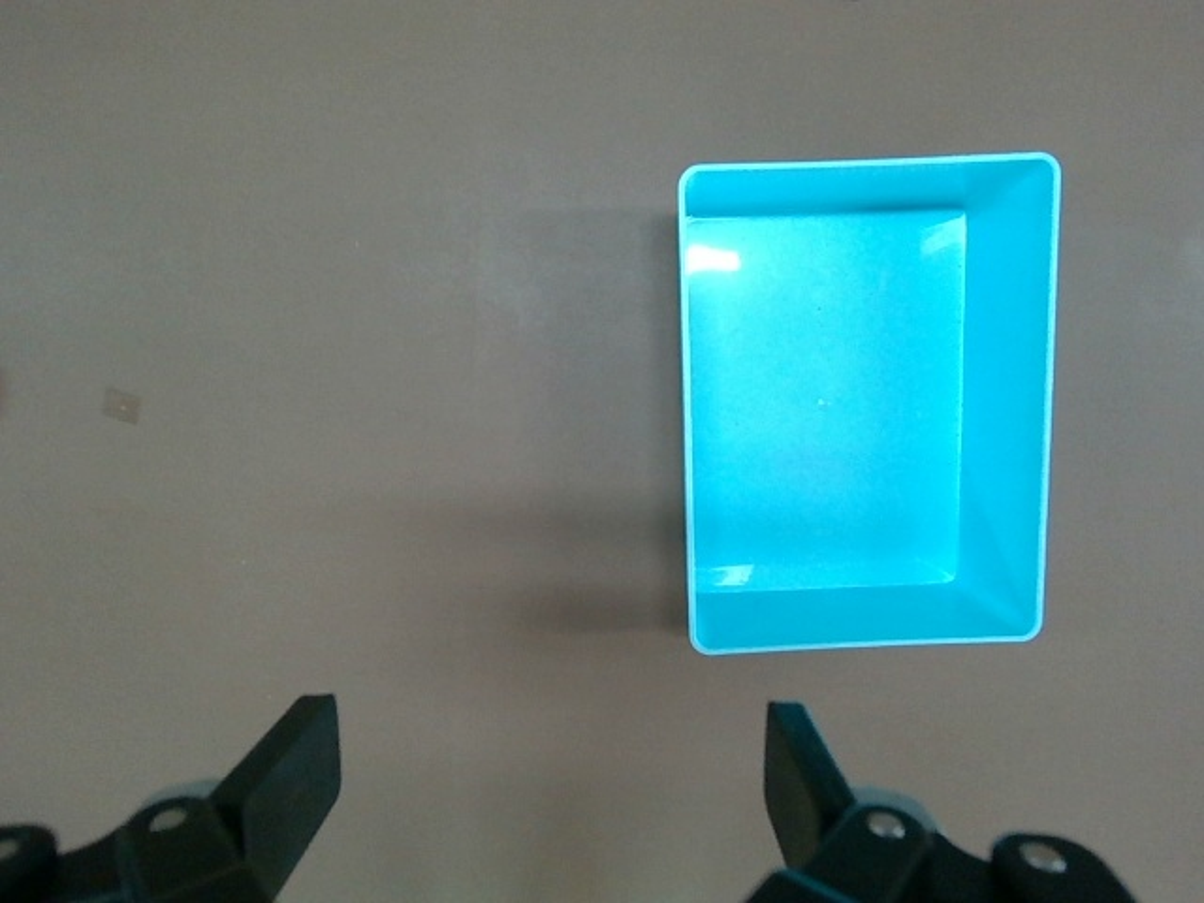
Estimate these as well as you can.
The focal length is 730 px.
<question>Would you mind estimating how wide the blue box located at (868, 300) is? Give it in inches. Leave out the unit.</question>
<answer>9.9</answer>
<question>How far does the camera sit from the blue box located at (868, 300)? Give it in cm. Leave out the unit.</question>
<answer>56.2</answer>
